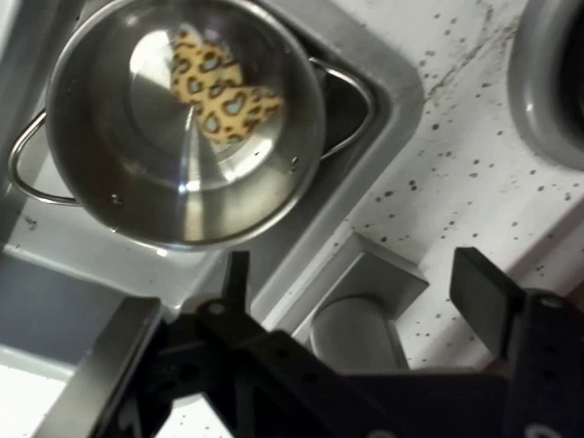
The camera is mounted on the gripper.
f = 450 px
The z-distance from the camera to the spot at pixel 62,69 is 187mm.
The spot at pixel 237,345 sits 96mm from the camera.
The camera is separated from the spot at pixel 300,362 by 86mm.
